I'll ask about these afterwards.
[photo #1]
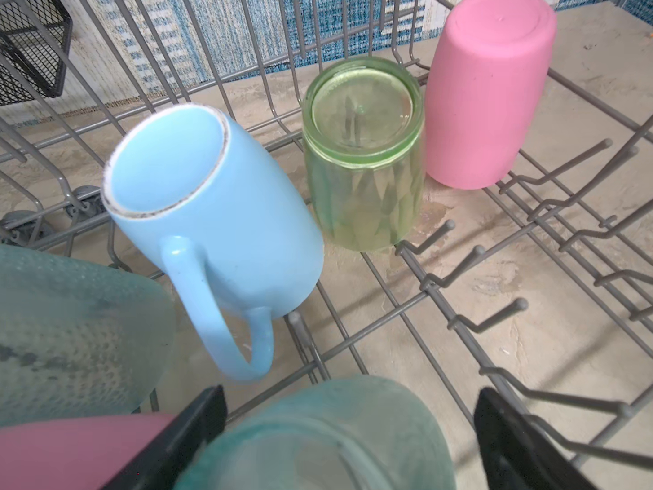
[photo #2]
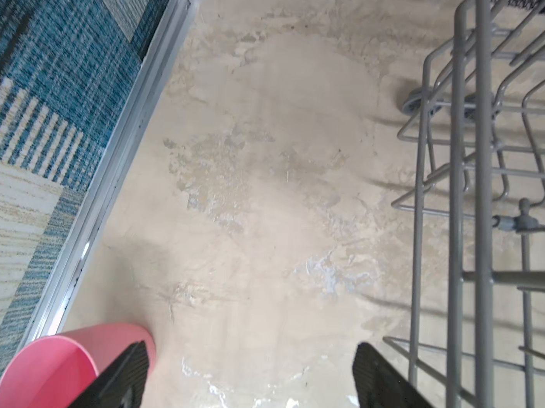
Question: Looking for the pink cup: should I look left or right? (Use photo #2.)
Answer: Left

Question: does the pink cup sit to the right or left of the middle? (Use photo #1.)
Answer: Right

